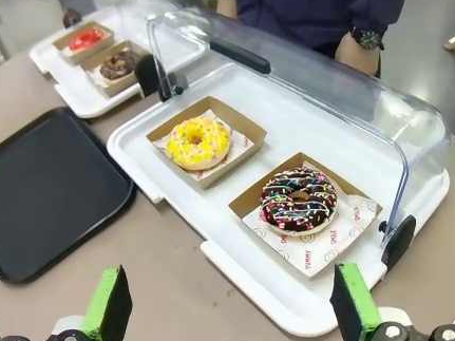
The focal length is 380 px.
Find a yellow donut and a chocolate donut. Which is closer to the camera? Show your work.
Yellow donut: at (198, 143), depth ≈ 57.4 cm
Chocolate donut: at (300, 197), depth ≈ 47.5 cm
Compare the depths: 47.5 < 57.4
Answer: chocolate donut
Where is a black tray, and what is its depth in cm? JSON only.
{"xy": [49, 187], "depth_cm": 56.6}
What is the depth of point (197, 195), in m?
0.521
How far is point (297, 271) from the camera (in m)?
0.427
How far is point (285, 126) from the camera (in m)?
0.605
